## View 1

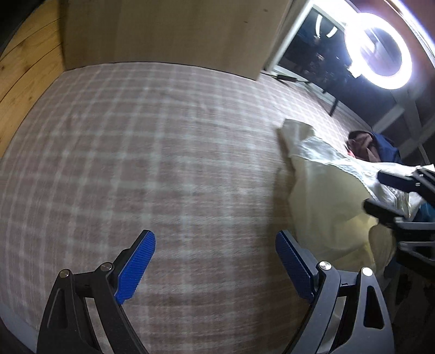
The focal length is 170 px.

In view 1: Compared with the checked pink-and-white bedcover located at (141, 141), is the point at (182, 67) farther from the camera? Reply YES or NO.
YES
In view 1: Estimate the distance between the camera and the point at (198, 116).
roughly 284 mm
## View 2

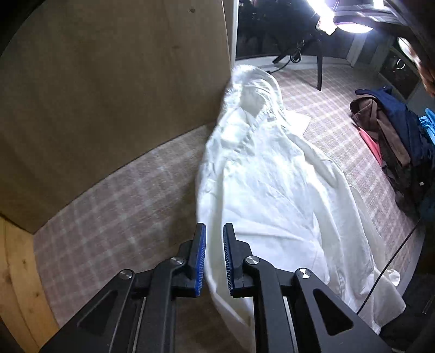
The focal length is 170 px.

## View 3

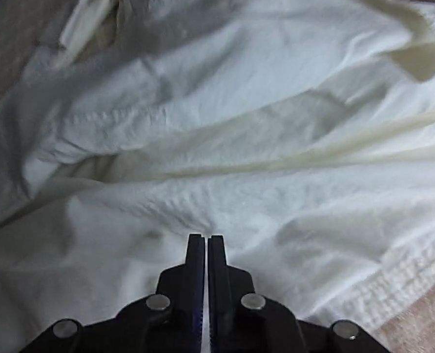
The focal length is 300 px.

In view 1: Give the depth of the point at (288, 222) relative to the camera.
roughly 243 mm
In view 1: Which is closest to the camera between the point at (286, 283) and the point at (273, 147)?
the point at (286, 283)
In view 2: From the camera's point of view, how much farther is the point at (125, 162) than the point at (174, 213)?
roughly 53 mm
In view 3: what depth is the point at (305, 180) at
roughly 139 mm
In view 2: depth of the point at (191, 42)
roughly 206 mm
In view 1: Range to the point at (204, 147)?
roughly 259 mm
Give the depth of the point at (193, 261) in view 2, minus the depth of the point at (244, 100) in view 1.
-275 mm
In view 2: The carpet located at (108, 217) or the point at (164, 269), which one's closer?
the point at (164, 269)
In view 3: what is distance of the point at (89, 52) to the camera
roughly 225 mm
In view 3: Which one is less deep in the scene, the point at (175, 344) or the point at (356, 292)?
the point at (175, 344)
